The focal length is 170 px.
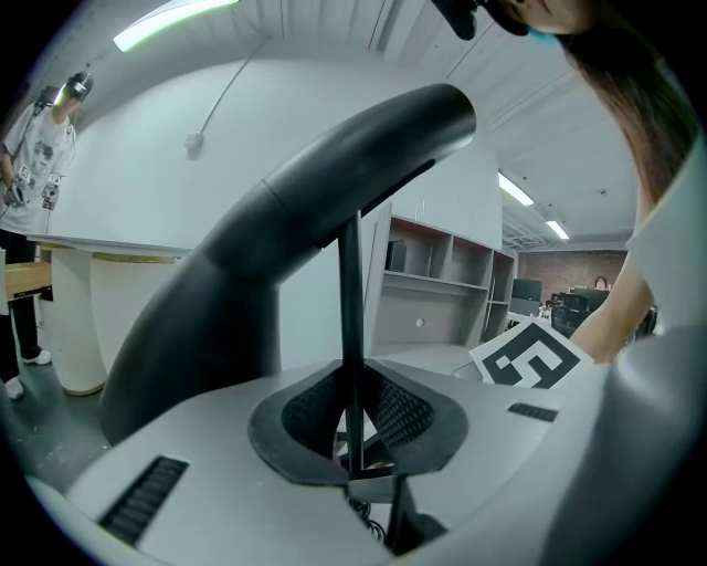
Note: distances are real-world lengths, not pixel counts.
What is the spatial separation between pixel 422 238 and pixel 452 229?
231mm

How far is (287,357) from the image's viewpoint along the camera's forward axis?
0.709 m

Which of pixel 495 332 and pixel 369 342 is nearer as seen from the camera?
pixel 369 342

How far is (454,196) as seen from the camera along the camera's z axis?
81.7cm

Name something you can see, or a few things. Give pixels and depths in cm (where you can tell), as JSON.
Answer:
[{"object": "thin stem", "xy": [350, 300], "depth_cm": 9.8}, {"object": "cylindrical shade", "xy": [333, 189]}]

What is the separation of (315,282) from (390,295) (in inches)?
13.52

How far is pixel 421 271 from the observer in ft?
2.574

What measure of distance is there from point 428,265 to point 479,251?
33.8 cm

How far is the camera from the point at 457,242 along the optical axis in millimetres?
742

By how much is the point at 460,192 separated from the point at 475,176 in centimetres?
24.2

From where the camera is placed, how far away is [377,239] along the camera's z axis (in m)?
0.679

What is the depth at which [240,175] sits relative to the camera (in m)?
0.606

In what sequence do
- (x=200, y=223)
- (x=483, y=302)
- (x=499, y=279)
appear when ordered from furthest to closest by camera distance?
(x=499, y=279), (x=483, y=302), (x=200, y=223)

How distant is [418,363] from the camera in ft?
2.006

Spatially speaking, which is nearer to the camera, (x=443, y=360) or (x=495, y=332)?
(x=443, y=360)

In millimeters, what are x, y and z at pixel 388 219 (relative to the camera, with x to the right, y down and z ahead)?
(131, -230, 591)

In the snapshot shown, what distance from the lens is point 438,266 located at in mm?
729

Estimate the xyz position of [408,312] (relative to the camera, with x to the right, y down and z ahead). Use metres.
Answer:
(0.270, 0.151, 0.787)
